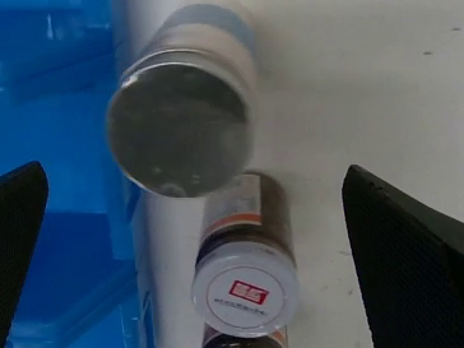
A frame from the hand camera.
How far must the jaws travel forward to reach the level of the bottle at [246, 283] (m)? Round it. 0.02 m
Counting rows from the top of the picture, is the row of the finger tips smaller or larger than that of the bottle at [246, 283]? smaller
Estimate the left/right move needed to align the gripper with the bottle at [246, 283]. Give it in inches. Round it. 1 in to the right
